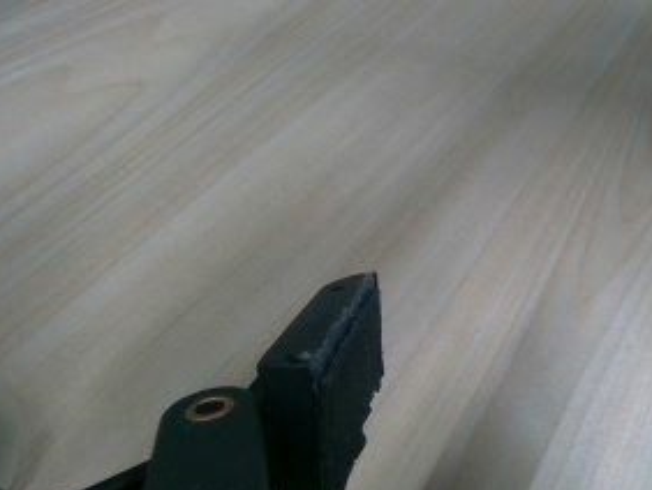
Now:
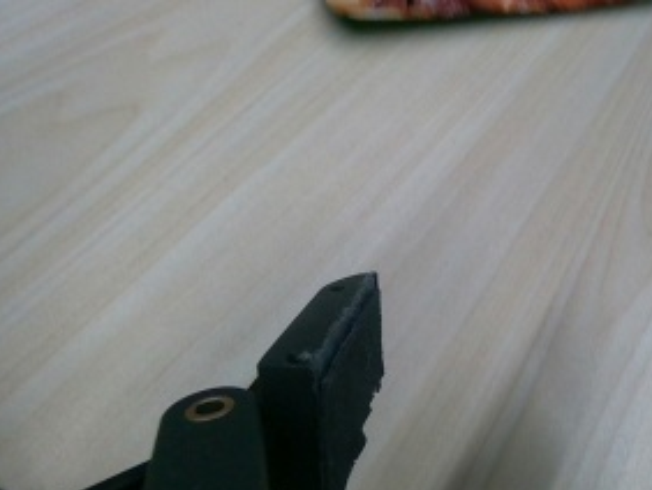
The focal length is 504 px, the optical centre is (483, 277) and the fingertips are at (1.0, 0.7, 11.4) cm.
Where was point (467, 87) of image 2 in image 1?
[459, 80]
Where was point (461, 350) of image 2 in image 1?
[450, 317]
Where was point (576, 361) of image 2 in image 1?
[555, 330]
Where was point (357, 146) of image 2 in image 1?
[354, 129]
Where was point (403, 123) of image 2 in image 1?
[398, 110]
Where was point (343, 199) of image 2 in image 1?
[341, 177]
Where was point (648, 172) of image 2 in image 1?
[625, 165]
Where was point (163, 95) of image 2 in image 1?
[167, 74]
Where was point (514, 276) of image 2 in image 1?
[500, 253]
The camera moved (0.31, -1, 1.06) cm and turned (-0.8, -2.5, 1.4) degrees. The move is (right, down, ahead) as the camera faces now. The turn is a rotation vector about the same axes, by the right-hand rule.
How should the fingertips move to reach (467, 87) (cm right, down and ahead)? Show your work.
Same point in image 1: (459, 80)
Lens distortion: small
With the camera's turn undone = (459, 80) rotated by (0.8, 2.5, -1.4) degrees = (476, 72)
Shift in y = 72 - 87 = -15 px
Pixels from centre = 72 - 277 = -205 px
Depth = (focal length · move down - pixels from centre · move ahead) / shift = (504 · (-1) - (-205) · 1.06) / (-15) = (-504 - (-217.3)) / (-15) = -286.7 / (-15) = 19.1 cm
Right of the camera = (x - centre x) · depth / focal length = (467 - 483) · 19.1 / 504 = -0.6 cm
Down from the camera = (y - centre y) · depth / focal length = (87 - 277) · 19.1 / 504 = -7.2 cm
Offset = (right, down, depth) - fingertips = (-0.6, -7.2, 19.1) - (1.0, 0.7, 11.4) = (-1.6, -7.9, 7.7) cm
Would the fingertips close on that exact spot? no
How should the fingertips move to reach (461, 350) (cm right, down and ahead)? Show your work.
Same point in image 1: (450, 317)
Lens distortion: small
With the camera's turn undone = (450, 317) rotated by (0.8, 2.5, -1.4) degrees = (473, 310)
Shift in y = 310 - 350 = -40 px
Pixels from centre = 310 - 277 = 33 px
Depth = (focal length · move down - pixels from centre · move ahead) / shift = (504 · (-1) - 33 · 1.06) / (-40) = (-504 - 34.98) / (-40) = -538.98 / (-40) = 13.5 cm
Right of the camera = (x - centre x) · depth / focal length = (461 - 483) · 13.5 / 504 = -0.6 cm
Down from the camera = (y - centre y) · depth / focal length = (350 - 277) · 13.5 / 504 = 2.0 cm
Offset = (right, down, depth) - fingertips = (-0.6, 2.0, 13.5) - (1.0, 0.7, 11.4) = (-1.6, 1.3, 2.1) cm
Would the fingertips close on that exact spot? no
